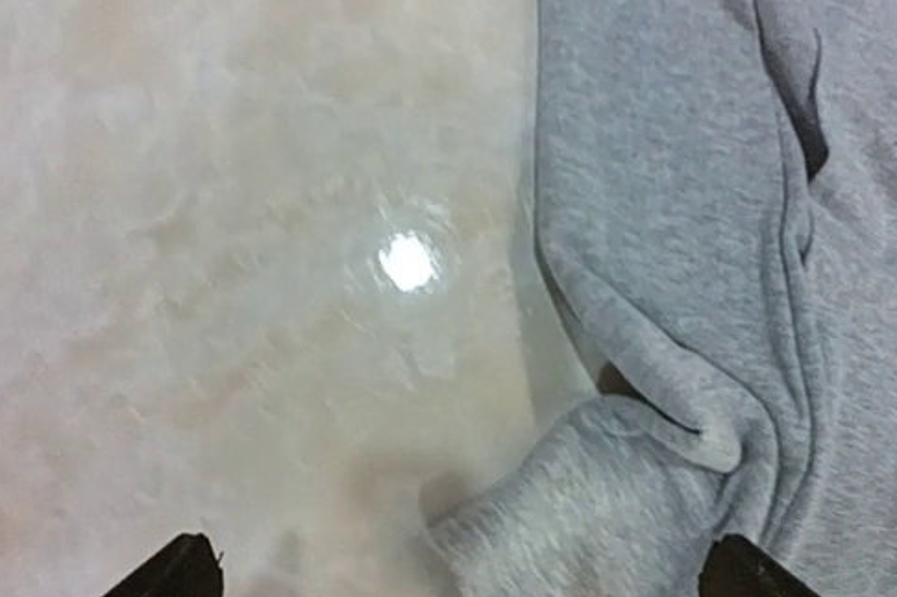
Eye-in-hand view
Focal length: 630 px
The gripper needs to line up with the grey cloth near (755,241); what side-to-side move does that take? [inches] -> Something like 4.2 in right.
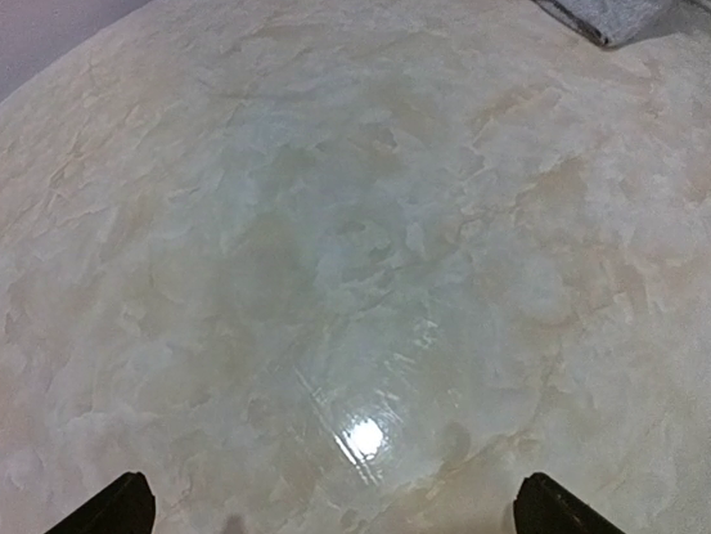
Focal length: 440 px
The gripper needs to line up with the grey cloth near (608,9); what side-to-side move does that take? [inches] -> Something like 8.1 in right.
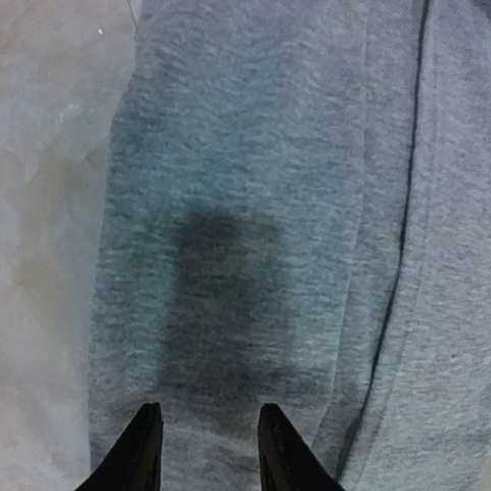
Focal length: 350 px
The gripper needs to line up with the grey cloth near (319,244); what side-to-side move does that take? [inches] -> Something like 1.6 in right.
